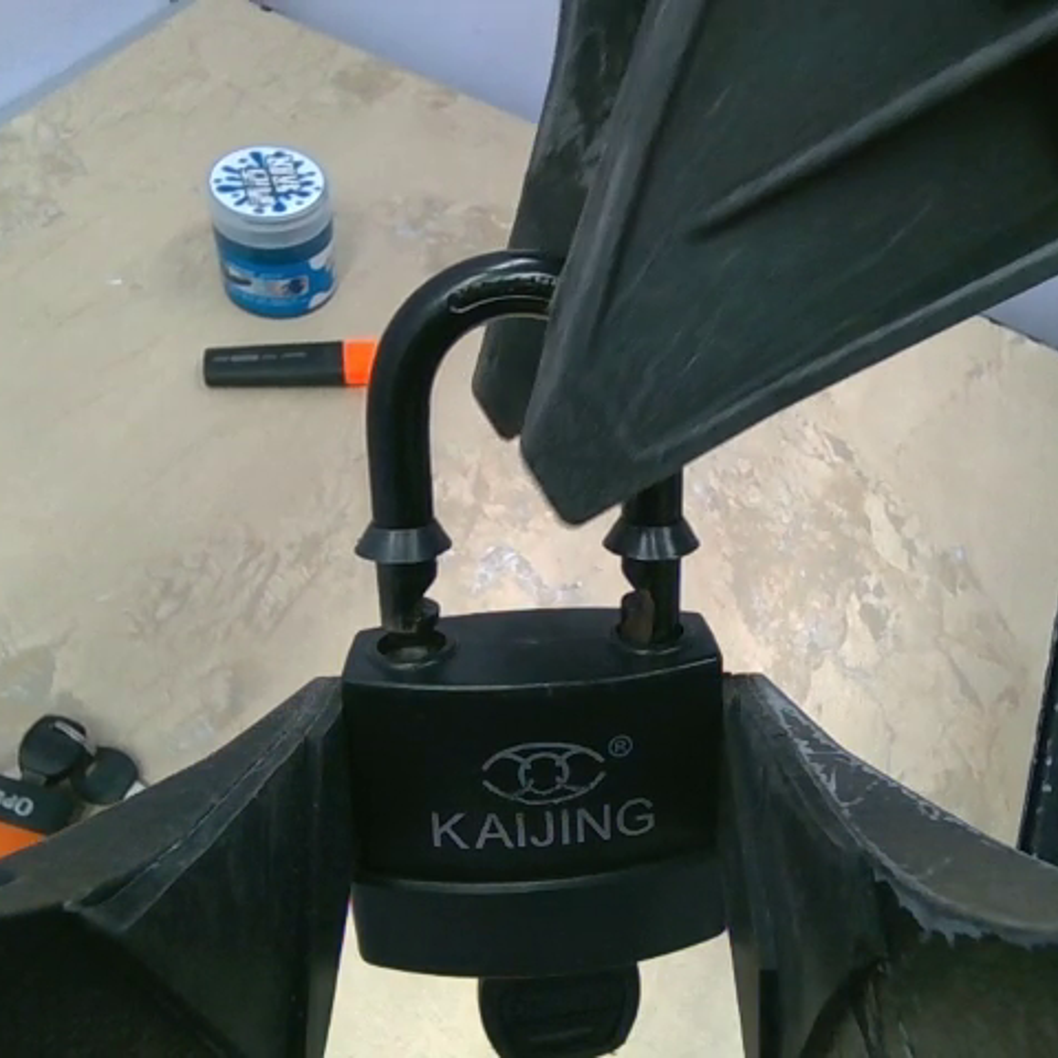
[request] The blue-and-white jar near <270, 197> — how wide is it in reality? Use a full sentence.
[reply] Measured across, the blue-and-white jar near <270, 197> comes to 60 mm.
[request] Can you tell how far the padlock near <527, 715> is from the camera? Use a full sentence.
[reply] The camera is separated from the padlock near <527, 715> by 120 mm.
[request] Between the padlock near <527, 715> and the blue-and-white jar near <270, 197>, what's the distance? Use a full sentence.
[reply] Taking depth into account, the padlock near <527, 715> and the blue-and-white jar near <270, 197> are 453 mm apart.
[request] What is the length of the blue-and-white jar near <270, 197> at its widest or tallest, whichever is longer? Use a full sentence.
[reply] Judging from the image, the blue-and-white jar near <270, 197> is about 89 mm long.
[request] Find the distance between the blue-and-white jar near <270, 197> and the camera. Use a full sentence.
[reply] As far as I can tell, the blue-and-white jar near <270, 197> is 493 mm from the camera.
